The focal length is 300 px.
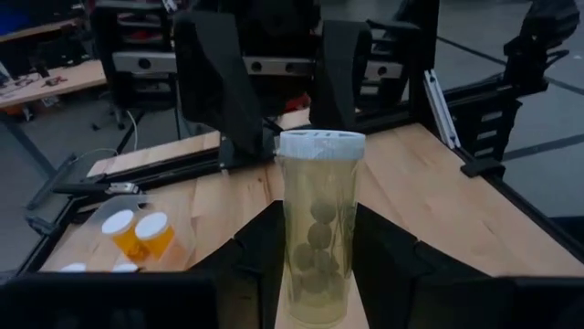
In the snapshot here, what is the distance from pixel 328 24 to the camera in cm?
15.6

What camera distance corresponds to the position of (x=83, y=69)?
2.352 meters

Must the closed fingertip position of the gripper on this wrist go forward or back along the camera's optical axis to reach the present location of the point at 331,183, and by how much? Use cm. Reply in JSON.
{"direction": "back", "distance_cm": 2.2}

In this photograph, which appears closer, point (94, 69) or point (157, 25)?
point (157, 25)

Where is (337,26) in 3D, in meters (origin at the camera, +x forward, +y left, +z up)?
(0.156, -0.023, 0.075)

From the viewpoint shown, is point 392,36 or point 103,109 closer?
point 392,36

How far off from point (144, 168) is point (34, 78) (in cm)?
259.6

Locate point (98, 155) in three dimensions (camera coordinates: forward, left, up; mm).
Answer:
(2742, 1835, 108)

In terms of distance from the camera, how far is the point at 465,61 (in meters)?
3.103

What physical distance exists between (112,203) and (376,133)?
49.8cm

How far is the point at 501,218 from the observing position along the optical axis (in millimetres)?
393

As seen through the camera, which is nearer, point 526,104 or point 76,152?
point 526,104

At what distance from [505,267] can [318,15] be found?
349mm

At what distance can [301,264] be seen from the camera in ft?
0.303

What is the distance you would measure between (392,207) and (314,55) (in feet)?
1.069

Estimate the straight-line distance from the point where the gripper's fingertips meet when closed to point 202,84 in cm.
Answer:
9.6

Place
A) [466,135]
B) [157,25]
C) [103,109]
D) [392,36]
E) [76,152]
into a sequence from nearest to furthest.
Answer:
[157,25], [392,36], [466,135], [76,152], [103,109]

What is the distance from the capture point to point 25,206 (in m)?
2.334

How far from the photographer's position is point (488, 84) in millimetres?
653

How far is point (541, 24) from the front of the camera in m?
0.542

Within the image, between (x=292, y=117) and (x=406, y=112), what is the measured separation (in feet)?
0.877

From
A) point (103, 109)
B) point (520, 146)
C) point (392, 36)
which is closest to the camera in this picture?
point (392, 36)

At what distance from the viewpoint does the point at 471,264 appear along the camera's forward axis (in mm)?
349

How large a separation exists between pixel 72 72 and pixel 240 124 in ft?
9.644

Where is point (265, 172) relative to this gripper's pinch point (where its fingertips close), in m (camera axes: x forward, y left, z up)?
(0.472, 0.065, 0.010)

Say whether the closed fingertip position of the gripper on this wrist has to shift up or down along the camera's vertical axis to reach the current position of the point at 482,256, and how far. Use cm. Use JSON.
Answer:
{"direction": "down", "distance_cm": 8.9}

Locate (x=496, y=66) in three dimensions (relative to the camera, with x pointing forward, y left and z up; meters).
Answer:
(2.882, -2.000, 0.996)
